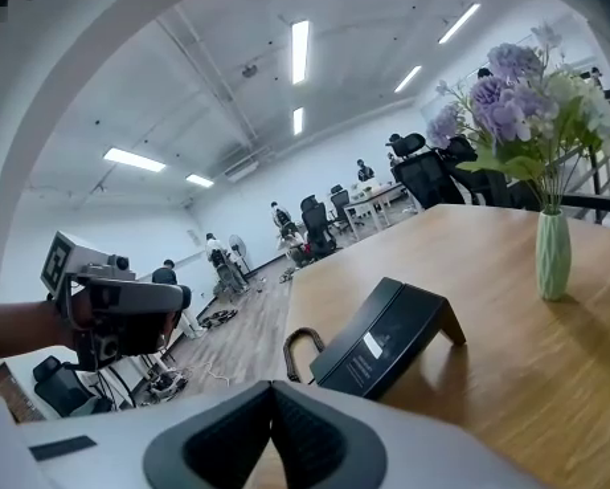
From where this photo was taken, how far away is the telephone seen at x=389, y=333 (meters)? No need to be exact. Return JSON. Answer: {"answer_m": 0.2}
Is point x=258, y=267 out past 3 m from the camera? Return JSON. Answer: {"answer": true}
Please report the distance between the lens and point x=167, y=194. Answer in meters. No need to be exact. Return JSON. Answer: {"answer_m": 4.2}
